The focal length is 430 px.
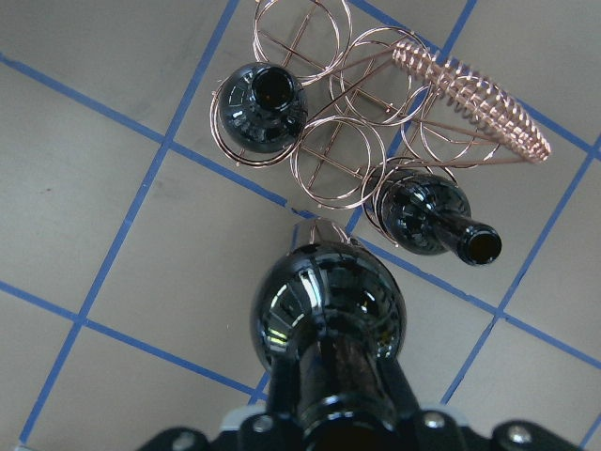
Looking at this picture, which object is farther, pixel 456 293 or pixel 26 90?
pixel 456 293

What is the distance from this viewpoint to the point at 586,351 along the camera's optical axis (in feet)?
1.999

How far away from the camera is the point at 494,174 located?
1.778 feet

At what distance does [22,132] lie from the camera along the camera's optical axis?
0.477m

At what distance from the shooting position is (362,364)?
0.461 ft

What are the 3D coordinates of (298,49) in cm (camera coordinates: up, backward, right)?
(19.5, -48.9, -0.9)

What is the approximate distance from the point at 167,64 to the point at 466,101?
0.379 meters

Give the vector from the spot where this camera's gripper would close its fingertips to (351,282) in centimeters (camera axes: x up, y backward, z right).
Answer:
(3.4, -3.3, 0.9)

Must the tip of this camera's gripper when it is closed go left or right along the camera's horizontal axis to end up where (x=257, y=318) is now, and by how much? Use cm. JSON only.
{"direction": "left", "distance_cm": 3.4}

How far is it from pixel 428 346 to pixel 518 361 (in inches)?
5.32

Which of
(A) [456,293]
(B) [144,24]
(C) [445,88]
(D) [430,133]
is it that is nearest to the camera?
(C) [445,88]

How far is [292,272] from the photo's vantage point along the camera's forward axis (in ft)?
0.663

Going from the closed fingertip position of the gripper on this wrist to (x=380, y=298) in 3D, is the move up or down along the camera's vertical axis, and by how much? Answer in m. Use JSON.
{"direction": "up", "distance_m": 0.026}

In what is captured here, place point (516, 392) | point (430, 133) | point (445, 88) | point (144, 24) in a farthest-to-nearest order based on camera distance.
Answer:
point (516, 392) → point (430, 133) → point (144, 24) → point (445, 88)

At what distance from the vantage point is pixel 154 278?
0.525 meters

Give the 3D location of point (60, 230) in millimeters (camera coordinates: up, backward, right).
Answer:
(-9, -502, -285)

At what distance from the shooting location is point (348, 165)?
0.519 m

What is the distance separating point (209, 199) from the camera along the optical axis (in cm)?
51.2

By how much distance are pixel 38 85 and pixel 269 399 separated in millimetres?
485

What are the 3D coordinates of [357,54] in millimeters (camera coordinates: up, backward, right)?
(192, -497, 59)

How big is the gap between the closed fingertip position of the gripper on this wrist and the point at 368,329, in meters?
0.029

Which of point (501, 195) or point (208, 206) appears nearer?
point (208, 206)

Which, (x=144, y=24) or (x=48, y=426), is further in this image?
(x=48, y=426)

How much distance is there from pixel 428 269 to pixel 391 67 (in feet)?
0.832

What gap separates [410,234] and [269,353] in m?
0.208

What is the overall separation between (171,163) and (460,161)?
1.137 feet

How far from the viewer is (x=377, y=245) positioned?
21.45 inches
